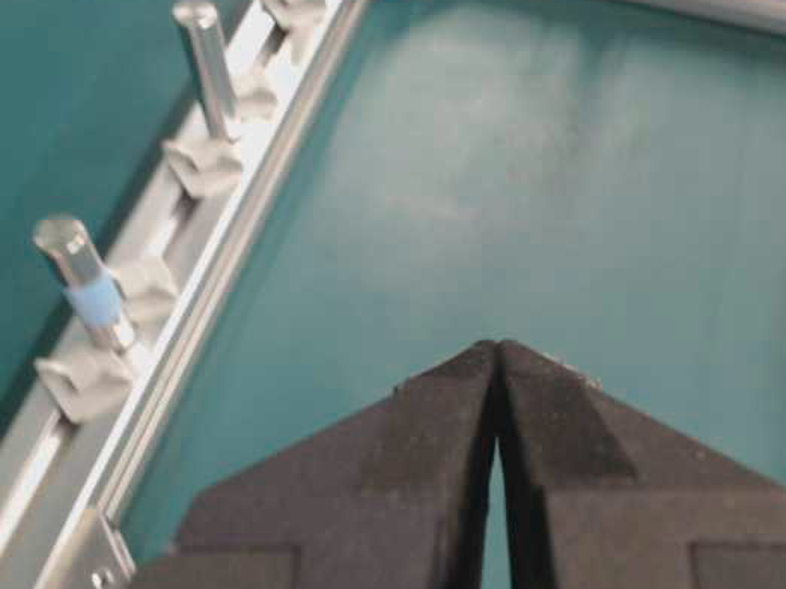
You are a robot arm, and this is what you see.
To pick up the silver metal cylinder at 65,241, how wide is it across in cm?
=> 1.3 cm
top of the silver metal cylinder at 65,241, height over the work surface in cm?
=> 7.3 cm
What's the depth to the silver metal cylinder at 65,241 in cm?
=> 24.2 cm
